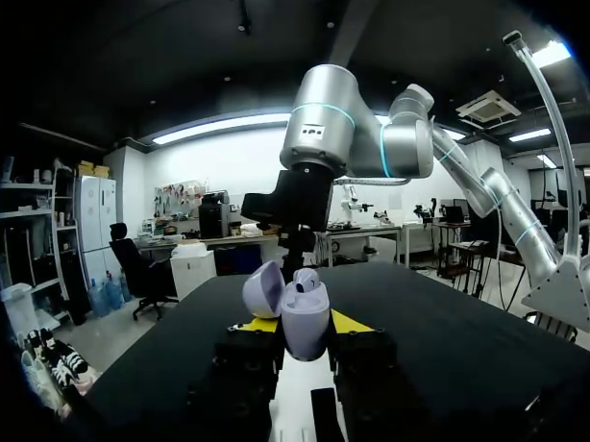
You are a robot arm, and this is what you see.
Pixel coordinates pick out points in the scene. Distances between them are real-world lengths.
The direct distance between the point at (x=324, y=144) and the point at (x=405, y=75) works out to 364.5 cm.
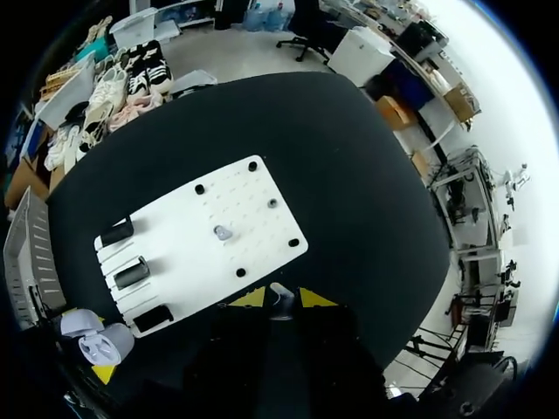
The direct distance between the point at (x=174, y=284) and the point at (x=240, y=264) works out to 9.5 cm.
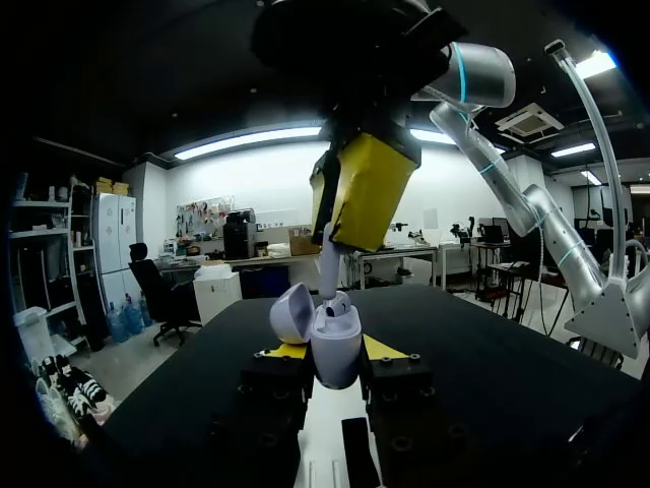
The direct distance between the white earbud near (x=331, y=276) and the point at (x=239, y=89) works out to 340.8 cm.
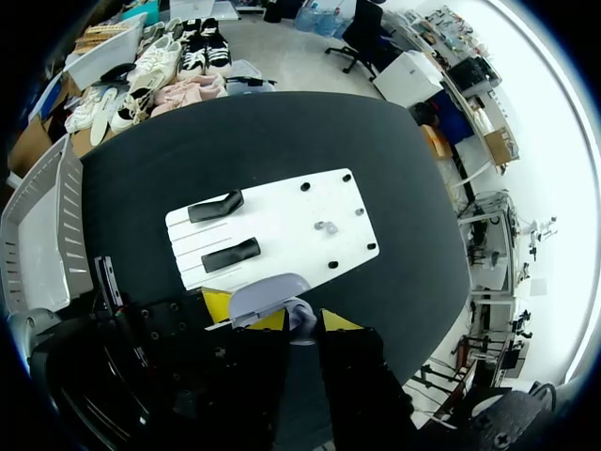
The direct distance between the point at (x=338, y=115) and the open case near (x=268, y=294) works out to 39.3 cm.
